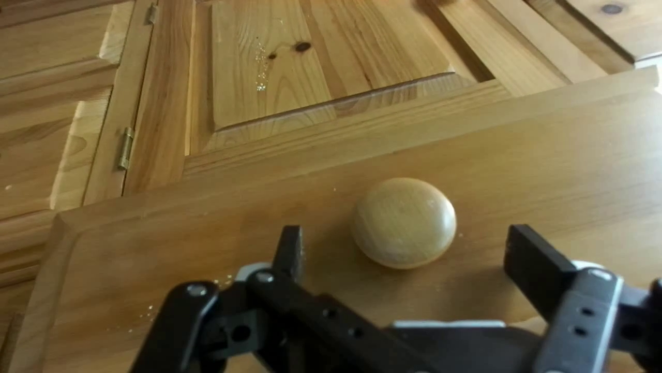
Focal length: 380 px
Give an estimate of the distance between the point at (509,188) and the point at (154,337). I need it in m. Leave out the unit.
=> 0.177
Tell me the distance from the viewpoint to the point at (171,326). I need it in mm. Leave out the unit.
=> 93
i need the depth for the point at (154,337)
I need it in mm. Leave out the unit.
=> 90
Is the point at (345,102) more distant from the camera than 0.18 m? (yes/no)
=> Yes
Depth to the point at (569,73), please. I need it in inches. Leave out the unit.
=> 12.6
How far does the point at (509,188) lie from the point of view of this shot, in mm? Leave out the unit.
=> 199
